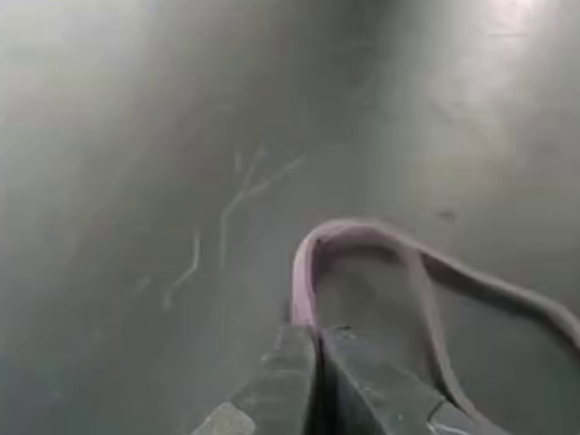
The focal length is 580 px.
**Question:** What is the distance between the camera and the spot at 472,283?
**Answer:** 5.0 in

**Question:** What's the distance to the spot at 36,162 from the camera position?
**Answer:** 5.4 in

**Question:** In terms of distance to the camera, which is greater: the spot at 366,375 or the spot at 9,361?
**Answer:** the spot at 9,361

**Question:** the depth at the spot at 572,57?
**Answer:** 7.1 in

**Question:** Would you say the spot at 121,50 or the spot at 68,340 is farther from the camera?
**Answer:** the spot at 121,50

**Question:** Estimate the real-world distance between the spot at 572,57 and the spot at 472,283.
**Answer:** 3.7 in

